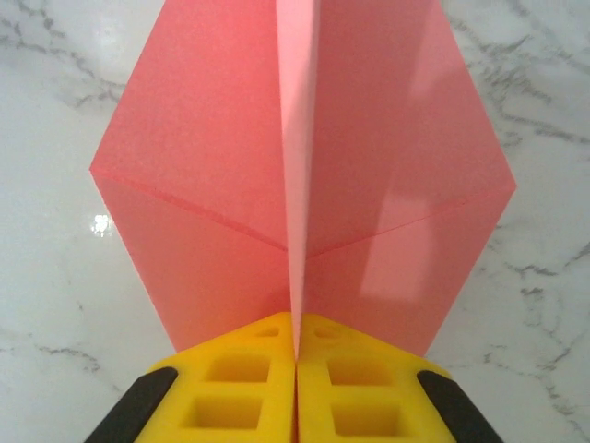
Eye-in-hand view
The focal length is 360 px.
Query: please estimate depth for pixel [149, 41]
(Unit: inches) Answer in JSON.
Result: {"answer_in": 3.8}
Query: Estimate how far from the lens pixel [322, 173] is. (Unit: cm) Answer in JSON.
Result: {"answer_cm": 10.3}
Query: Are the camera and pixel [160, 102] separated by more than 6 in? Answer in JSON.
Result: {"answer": false}
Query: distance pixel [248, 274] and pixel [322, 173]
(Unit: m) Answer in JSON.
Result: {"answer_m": 0.036}
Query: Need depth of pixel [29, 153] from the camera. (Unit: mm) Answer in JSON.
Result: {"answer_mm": 103}
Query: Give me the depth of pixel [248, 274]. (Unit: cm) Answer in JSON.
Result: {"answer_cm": 10.5}
